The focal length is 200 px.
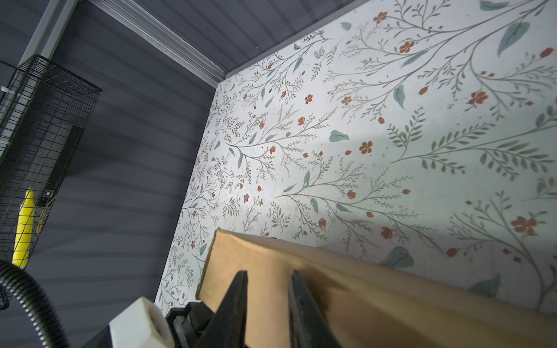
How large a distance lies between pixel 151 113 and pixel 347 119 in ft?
1.739

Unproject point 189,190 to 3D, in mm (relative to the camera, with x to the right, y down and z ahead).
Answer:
(-233, 59, 581)

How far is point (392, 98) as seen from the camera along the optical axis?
24.8cm

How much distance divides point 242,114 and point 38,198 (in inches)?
15.52

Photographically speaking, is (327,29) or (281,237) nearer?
(281,237)

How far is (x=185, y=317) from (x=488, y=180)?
30.2cm

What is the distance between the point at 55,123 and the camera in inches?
16.42

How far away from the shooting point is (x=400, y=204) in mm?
211

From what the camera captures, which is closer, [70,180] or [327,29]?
[327,29]

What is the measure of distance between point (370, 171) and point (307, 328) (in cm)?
21.8

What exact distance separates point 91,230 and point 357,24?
0.702m

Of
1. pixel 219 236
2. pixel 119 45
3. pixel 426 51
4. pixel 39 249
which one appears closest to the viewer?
pixel 219 236

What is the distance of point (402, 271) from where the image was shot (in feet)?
0.617

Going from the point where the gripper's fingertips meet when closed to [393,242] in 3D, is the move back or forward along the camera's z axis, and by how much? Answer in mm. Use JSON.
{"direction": "forward", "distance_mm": 112}

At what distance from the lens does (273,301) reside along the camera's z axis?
10.4 centimetres

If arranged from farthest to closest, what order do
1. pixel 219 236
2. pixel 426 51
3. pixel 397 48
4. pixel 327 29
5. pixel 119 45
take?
pixel 119 45 > pixel 327 29 > pixel 397 48 > pixel 426 51 > pixel 219 236

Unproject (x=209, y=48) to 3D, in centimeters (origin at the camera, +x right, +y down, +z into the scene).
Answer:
(-17.7, -33.9, 58.5)

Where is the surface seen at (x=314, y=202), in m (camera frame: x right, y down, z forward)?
(0.068, 0.045, 0.285)

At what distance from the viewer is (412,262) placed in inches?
7.54

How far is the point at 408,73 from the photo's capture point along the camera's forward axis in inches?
9.54

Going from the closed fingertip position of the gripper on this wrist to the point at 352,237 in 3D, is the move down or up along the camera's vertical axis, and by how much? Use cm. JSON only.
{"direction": "down", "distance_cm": 2.7}

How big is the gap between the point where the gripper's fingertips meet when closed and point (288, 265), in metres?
0.015

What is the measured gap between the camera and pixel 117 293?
0.519 metres

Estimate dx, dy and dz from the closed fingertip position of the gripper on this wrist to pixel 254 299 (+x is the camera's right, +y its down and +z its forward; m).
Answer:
(-0.007, 0.019, 0.018)

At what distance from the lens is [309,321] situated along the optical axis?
6.4 centimetres

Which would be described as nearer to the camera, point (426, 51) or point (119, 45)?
point (426, 51)

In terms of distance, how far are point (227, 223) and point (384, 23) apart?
42.0cm
